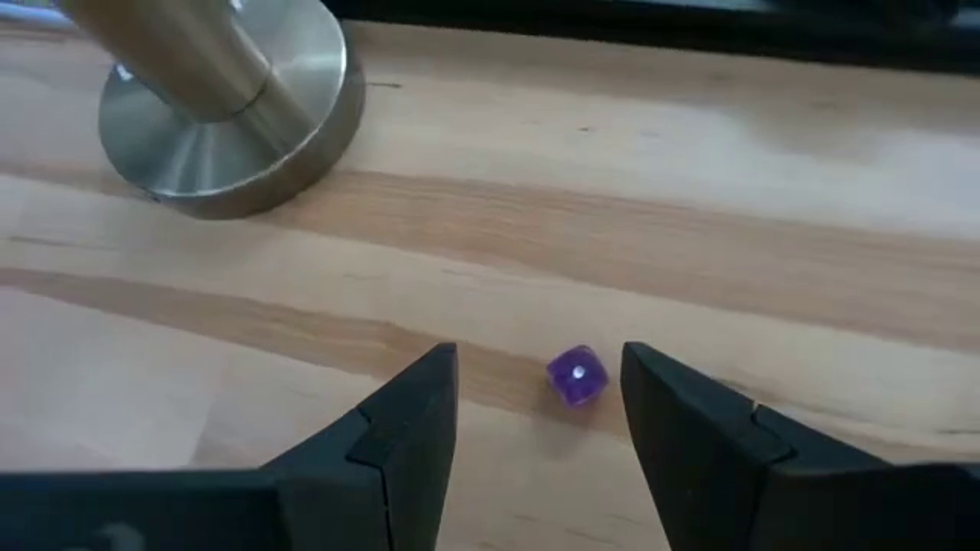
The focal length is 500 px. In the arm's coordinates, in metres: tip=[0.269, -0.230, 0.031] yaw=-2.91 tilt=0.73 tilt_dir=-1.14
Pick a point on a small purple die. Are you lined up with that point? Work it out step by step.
Small purple die: at (576, 372)
Spot straight below the gripper: (559, 382)
Offset right in the picture ~ 0.005 m
Offset up in the picture ~ 0.002 m
Picture right, in the arm's axes = (cos(yaw), sin(yaw)) = (cos(-2.91), sin(-2.91)) = (-0.973, -0.230)
Picture up, in the arm's axes = (-sin(yaw), cos(yaw)) = (0.230, -0.973)
Move = offset right * picture right + offset up * picture up = 0.005 * (-0.973, -0.230) + 0.002 * (0.230, -0.973) = (-0.004, -0.003) m
New position = tip + move = (0.269, -0.230) + (-0.004, -0.003) = (0.265, -0.233) m
Distance to move = sqrt((-0.004)**2 + (-0.003)**2) = 0.005 m
Lined up (within 0.02 m)? 0.005 < 0.02, so yes
